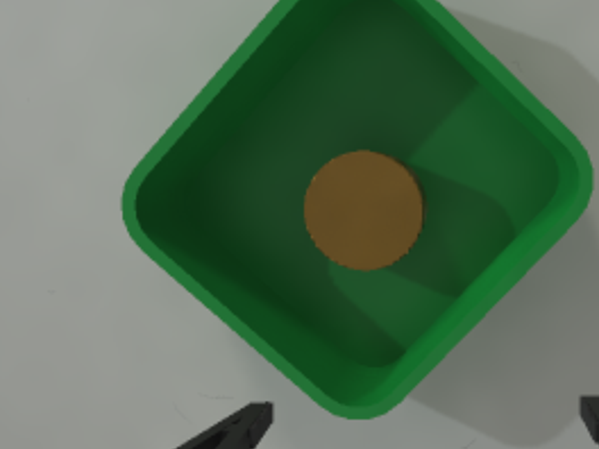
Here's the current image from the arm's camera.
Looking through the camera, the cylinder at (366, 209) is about 10.7 inches away.
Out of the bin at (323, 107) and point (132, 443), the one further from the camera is point (132, 443).
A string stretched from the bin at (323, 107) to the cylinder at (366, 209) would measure 2.4 inches.
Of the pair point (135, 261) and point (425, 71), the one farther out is point (135, 261).
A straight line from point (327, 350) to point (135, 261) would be 4.3 inches long.
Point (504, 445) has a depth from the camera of 11.9 inches.
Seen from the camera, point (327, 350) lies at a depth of 12.0 inches.
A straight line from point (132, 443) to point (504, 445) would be 7.8 inches long.
